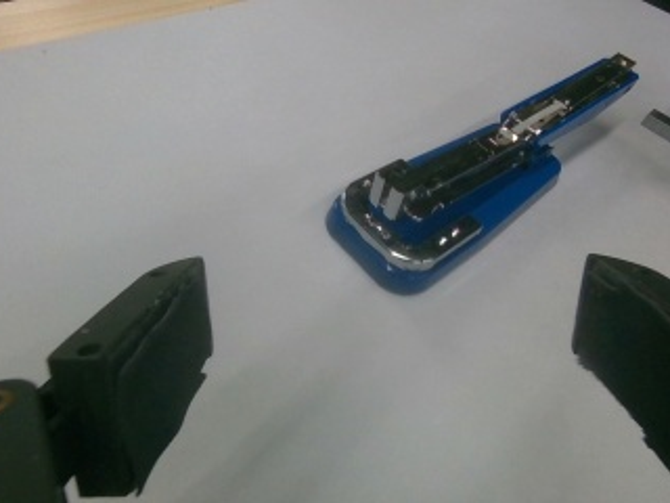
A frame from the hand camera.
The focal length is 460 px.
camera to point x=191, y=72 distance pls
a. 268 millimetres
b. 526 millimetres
a
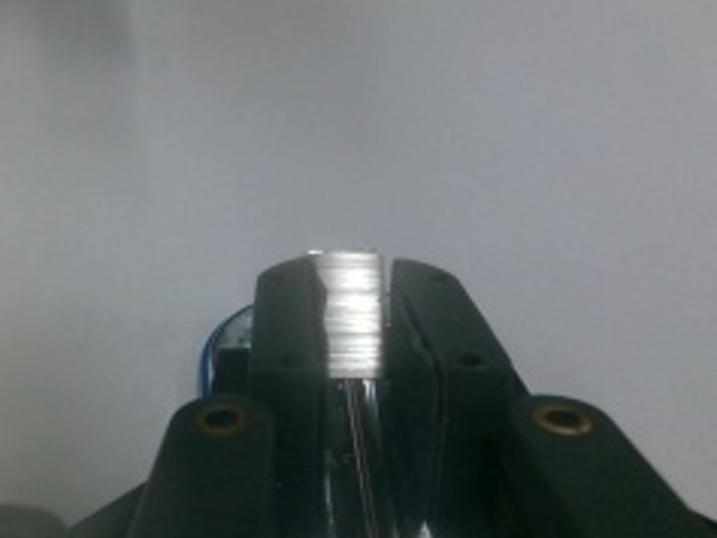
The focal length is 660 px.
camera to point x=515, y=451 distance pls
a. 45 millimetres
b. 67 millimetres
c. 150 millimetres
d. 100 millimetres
b
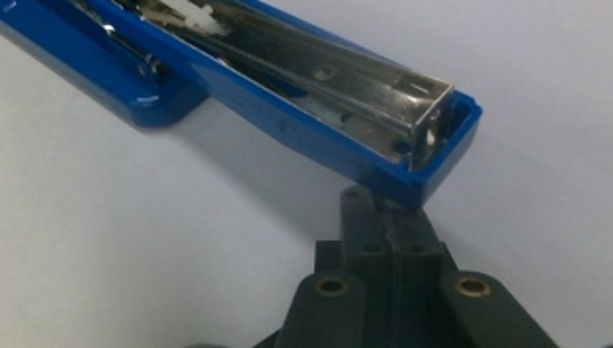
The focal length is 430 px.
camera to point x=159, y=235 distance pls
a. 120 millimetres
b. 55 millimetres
a
